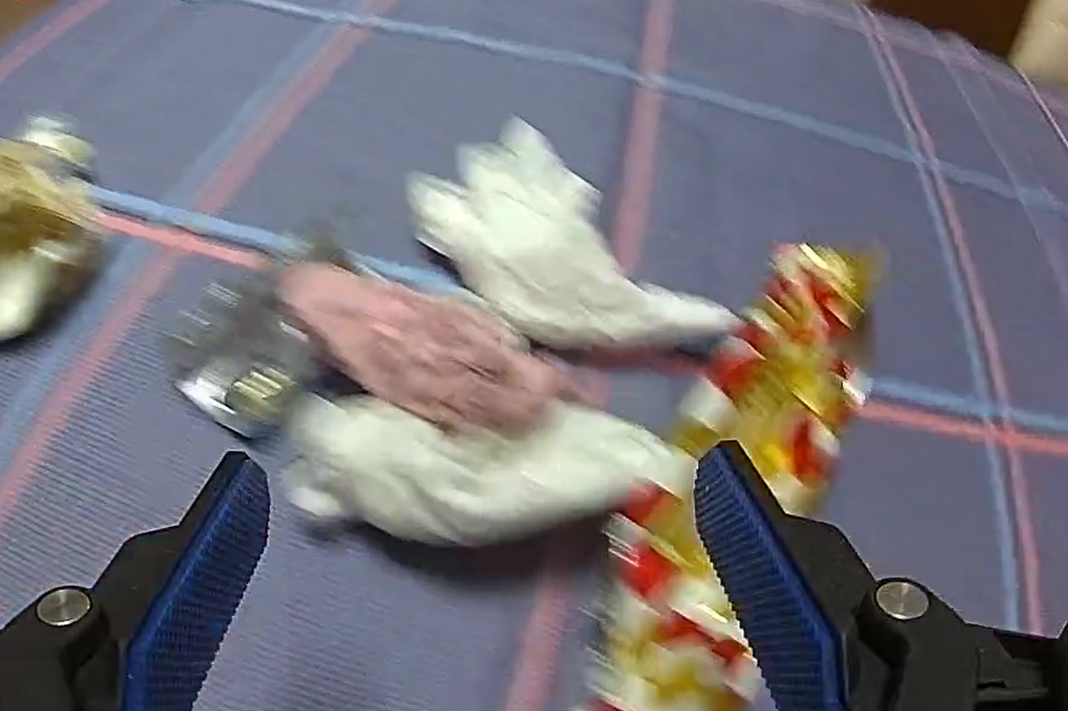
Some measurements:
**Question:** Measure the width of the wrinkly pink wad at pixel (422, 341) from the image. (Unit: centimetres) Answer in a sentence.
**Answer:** For the wrinkly pink wad at pixel (422, 341), the width is 2.8 centimetres.

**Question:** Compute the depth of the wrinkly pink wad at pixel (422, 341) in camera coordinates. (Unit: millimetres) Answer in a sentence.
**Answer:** The wrinkly pink wad at pixel (422, 341) appears at a camera distance of 170 millimetres.

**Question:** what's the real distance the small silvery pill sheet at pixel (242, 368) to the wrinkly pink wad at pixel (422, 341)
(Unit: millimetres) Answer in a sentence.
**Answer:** The distance from the small silvery pill sheet at pixel (242, 368) to the wrinkly pink wad at pixel (422, 341) is 63 millimetres.

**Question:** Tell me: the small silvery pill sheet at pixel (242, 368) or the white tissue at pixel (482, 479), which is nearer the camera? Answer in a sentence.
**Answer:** In this photo, of the small silvery pill sheet at pixel (242, 368) and the white tissue at pixel (482, 479), the one closer to the camera is the white tissue.

